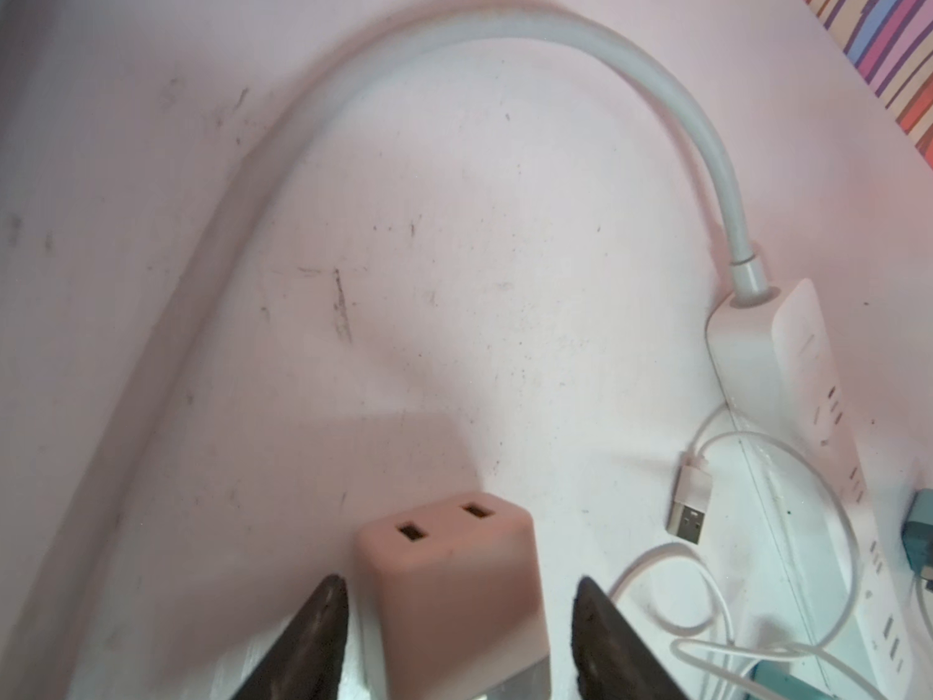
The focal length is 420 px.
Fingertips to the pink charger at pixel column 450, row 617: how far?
That's about 0.4 cm.
